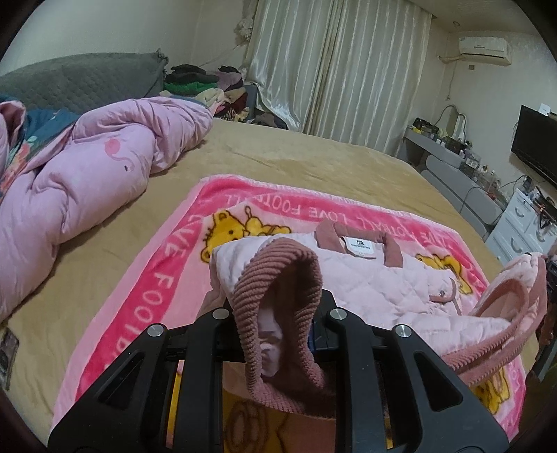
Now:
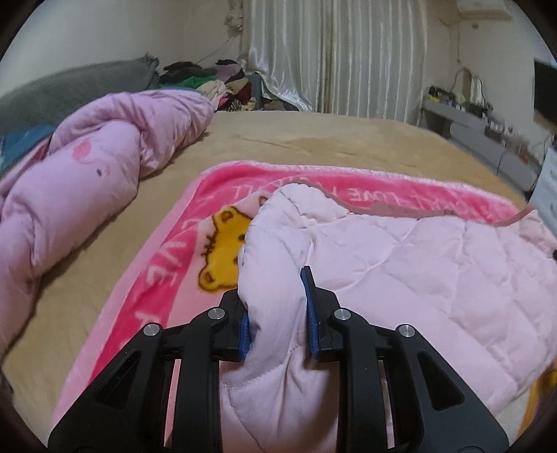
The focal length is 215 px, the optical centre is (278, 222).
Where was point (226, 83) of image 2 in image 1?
[225, 91]
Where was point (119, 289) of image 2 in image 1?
[141, 257]
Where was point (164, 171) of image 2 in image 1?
[169, 171]
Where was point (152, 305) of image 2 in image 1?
[167, 269]
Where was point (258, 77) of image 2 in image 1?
[255, 88]
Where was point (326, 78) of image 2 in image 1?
[318, 98]
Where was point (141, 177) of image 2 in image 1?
[151, 174]
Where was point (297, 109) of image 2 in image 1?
[285, 124]
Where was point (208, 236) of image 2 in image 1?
[209, 228]
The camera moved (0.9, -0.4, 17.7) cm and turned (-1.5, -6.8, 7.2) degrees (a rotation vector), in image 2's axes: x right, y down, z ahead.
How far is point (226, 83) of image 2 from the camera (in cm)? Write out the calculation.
Same point in image 1: (225, 91)
Lens distortion: too large to triangulate
Depth by eye ≈ 159.1 cm
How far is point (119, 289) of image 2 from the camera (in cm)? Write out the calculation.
Same point in image 1: (141, 257)
Lens distortion: too large to triangulate
Depth by eye ≈ 25.5 cm
